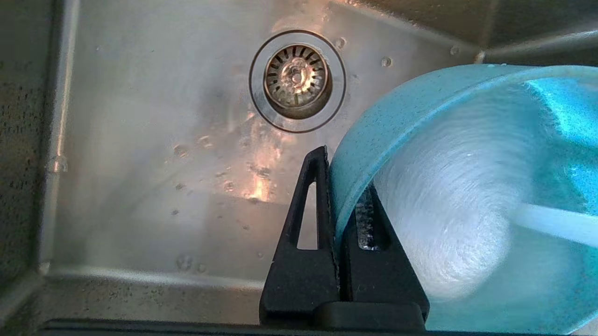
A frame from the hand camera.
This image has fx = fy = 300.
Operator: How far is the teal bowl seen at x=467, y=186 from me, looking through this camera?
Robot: 151 mm from the camera.
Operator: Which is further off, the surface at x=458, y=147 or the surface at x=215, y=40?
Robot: The surface at x=215, y=40 is further.
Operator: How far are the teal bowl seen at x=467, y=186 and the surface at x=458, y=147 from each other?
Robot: Straight line: 23 mm.
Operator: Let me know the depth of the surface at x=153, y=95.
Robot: 311 mm, roughly.
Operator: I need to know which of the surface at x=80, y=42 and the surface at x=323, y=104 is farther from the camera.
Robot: The surface at x=323, y=104, by depth.
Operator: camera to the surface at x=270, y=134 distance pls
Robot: Approximately 359 mm.
